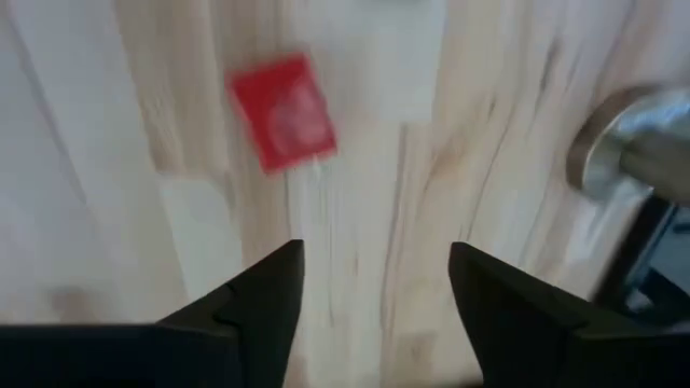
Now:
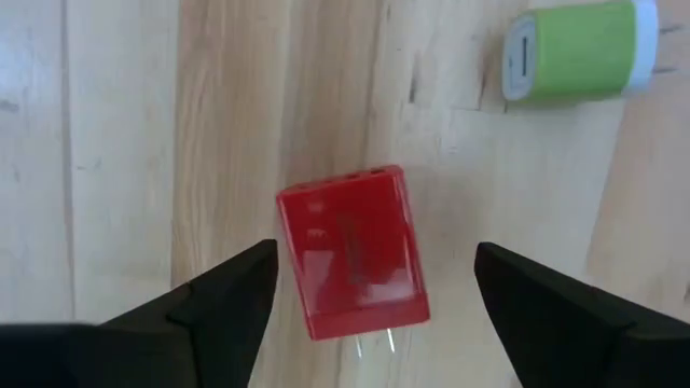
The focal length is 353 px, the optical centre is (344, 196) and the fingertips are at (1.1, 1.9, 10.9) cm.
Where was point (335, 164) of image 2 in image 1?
[257, 42]
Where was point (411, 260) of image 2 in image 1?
[324, 120]
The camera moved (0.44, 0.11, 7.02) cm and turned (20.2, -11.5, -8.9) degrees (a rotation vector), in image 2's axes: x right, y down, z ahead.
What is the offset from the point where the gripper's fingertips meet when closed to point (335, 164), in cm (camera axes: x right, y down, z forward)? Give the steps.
Same point in image 1: (257, 42)
Lens distortion: small, but the point shifts too little to triangulate reliably
Estimated depth ≈ 13.9 cm
Right of the camera = (x - centre x) × depth / focal length = (335 - 344) × 13.9 / 353 = -0.4 cm
Down from the camera = (y - centre y) × depth / focal length = (164 - 196) × 13.9 / 353 = -1.3 cm
Offset = (right, down, depth) - fingertips = (-0.4, -1.3, 13.9) - (1.1, 1.9, 10.9) = (-1.5, -3.2, 3.0) cm
Between the fingers? no
